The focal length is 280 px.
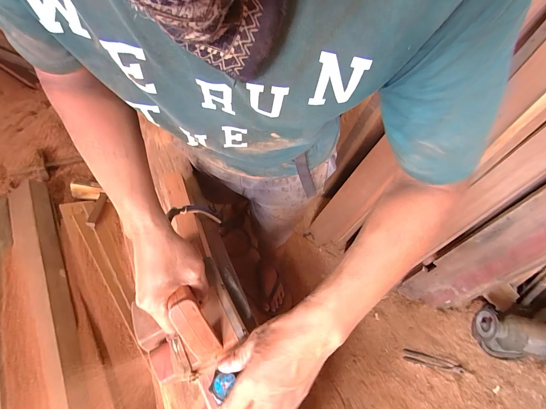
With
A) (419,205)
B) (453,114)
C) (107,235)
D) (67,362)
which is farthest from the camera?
(107,235)

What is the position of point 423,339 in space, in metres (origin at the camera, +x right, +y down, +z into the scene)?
(0.638, 0.574, 1.171)

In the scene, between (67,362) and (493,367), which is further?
(493,367)

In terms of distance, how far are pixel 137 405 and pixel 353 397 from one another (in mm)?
816

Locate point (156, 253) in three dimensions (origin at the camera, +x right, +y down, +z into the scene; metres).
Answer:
(-0.143, 0.059, 0.337)

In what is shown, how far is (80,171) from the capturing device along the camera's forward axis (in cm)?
92.5

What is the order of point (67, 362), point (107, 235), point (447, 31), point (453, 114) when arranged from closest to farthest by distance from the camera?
1. point (447, 31)
2. point (453, 114)
3. point (67, 362)
4. point (107, 235)

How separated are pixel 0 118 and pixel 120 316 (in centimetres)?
113.3

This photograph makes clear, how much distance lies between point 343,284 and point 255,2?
0.912ft

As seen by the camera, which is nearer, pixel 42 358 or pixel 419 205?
pixel 419 205

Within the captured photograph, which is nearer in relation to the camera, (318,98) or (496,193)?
(318,98)

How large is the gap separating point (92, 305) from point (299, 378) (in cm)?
59.8

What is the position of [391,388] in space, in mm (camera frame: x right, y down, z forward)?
(463, 718, 1075)

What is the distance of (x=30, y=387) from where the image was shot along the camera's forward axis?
55.5 centimetres

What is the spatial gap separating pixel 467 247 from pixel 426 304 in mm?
344

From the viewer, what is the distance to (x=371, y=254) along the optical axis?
313mm

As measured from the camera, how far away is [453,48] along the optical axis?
208mm

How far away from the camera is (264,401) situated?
30.1cm

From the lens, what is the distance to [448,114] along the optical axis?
0.254m

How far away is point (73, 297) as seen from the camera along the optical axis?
0.668 meters

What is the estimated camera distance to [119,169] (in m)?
0.354

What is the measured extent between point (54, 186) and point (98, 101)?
2.317 ft

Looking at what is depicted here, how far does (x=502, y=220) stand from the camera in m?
0.907
